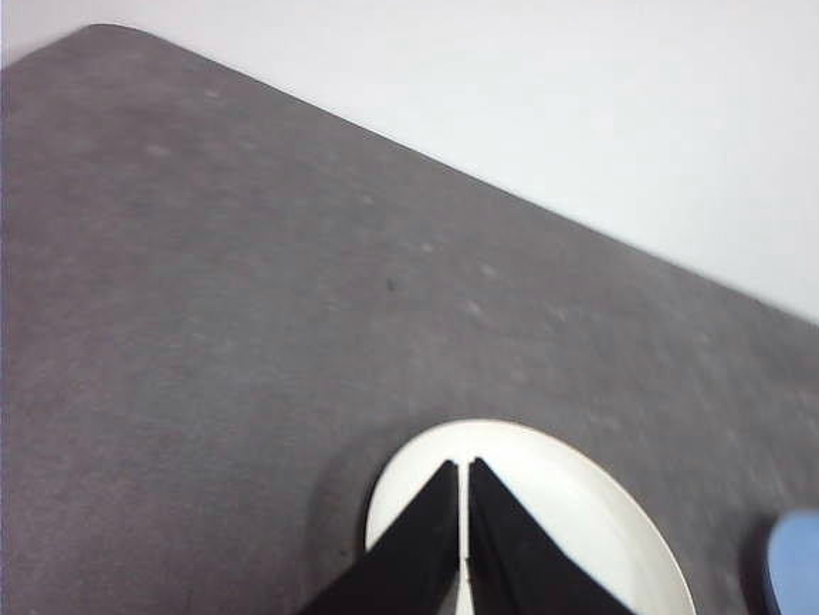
Along its own axes, the gripper should go toward the white plate @ (596, 537) by 82 mm to the right and 199 mm down.
Measured along the approach axis, the fingertips are short of the white plate @ (596, 537) by 231 mm.
